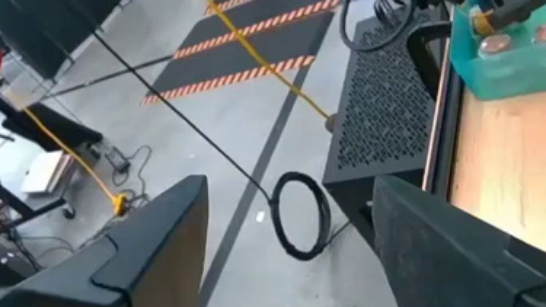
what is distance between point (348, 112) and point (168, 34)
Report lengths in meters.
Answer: 3.29 m
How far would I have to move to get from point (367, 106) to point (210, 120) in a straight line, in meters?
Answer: 1.67 m
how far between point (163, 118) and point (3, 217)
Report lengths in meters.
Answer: 1.13 m
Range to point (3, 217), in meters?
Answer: 2.81 m
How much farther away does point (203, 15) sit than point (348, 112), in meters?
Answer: 2.78 m
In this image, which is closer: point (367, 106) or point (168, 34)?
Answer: Point (367, 106)
